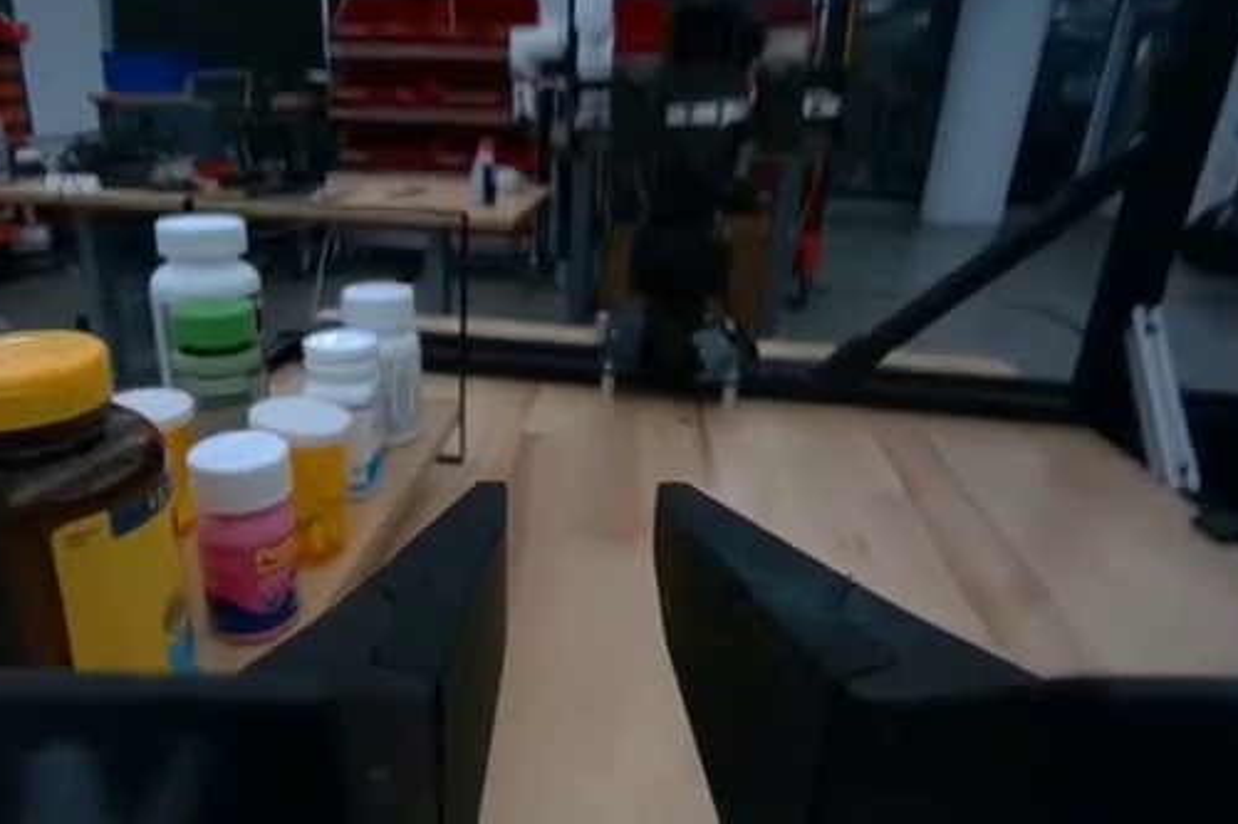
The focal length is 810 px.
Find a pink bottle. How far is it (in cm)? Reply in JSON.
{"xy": [236, 463], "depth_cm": 29.8}
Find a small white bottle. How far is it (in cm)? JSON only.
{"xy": [375, 303], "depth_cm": 46.9}
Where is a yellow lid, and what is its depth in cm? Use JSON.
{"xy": [16, 379], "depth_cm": 21.6}
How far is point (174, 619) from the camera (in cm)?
26.2
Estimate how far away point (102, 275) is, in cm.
266.4
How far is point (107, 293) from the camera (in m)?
2.675
